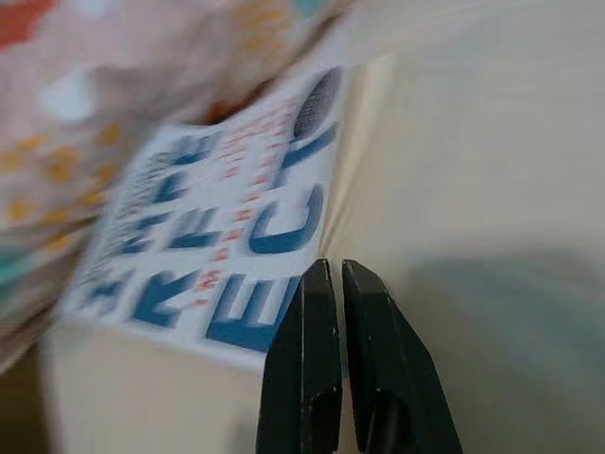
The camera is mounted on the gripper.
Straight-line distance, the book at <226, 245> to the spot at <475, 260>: 0.093 m.
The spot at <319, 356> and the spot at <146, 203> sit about 0.194 m from each other.
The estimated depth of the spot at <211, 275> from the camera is 0.150 m.
